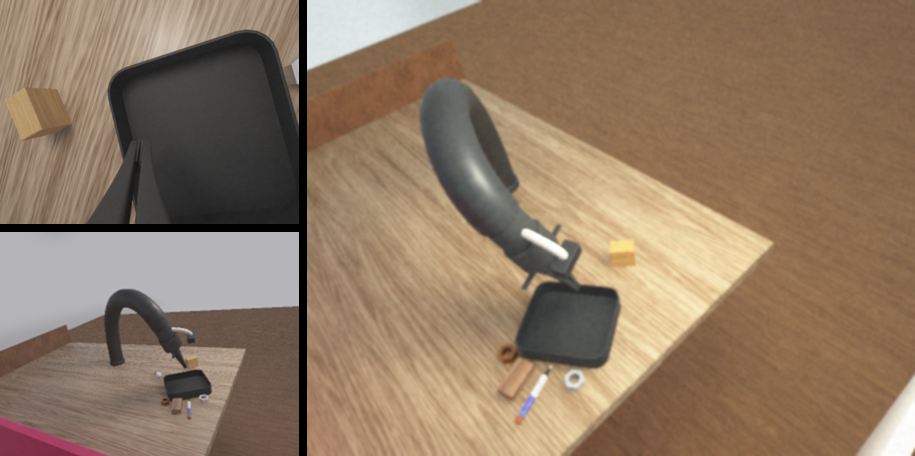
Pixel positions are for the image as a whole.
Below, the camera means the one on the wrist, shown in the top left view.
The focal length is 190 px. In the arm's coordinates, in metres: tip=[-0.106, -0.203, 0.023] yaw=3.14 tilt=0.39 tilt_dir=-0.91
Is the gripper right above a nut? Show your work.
Nut: pixel (295, 70)
Spot straight below the gripper: (160, 130)
Gap right in the picture ≈ 0.129 m
Gap up in the picture ≈ 0.064 m
Picture right, in the arm's axes = (cos(yaw), sin(yaw)) = (cos(3.14), sin(3.14)) = (-1.000, 0.002)
Picture up, in the arm's axes = (-sin(yaw), cos(yaw)) = (-0.002, -1.000)
Move = gap right · picture right + gap up · picture up = 0.129 · (-1.000, 0.002) + 0.064 · (-0.002, -1.000) = (-0.129, -0.064) m
Target = tip + move = (-0.106, -0.203) + (-0.129, -0.064) = (-0.235, -0.267) m
Distance to move = √((-0.129)² + (-0.064)²) = 0.144 m
Lined up (within 0.02 m)? 0.144 ≥ 0.02, so no
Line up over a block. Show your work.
Block: pixel (37, 112)
Spot straight below the gripper: (160, 130)
Gap right in the picture ≈ -0.131 m
Gap up in the picture ≈ 0.022 m
Picture right, in the arm's axes = (cos(yaw), sin(yaw)) = (cos(3.14), sin(3.14)) = (-1.000, 0.002)
Picture up, in the arm's axes = (-sin(yaw), cos(yaw)) = (-0.002, -1.000)
Move = gap right · picture right + gap up · picture up = -0.131 · (-1.000, 0.002) + 0.022 · (-0.002, -1.000) = (0.131, -0.022) m
Target = tip + move = (-0.106, -0.203) + (0.131, -0.022) = (0.025, -0.225) m
Distance to move = √(0.131² + (-0.022)²) = 0.133 m
Lined up to begin with (within 0.02 m)? 0.133 ≥ 0.02, so no
